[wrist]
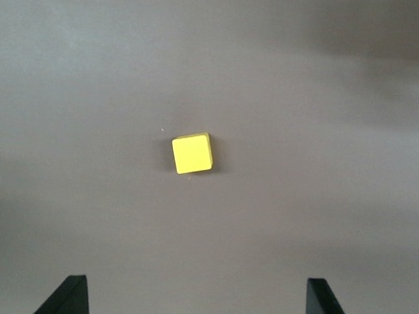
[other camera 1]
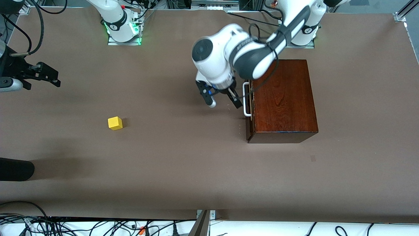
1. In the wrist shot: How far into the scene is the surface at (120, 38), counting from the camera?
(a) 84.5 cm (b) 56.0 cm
b
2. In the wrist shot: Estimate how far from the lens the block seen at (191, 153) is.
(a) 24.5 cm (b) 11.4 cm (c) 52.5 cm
c
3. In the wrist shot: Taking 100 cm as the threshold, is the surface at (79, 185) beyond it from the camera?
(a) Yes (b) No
b
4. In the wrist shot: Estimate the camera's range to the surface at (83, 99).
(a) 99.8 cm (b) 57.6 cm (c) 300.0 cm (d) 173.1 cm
b
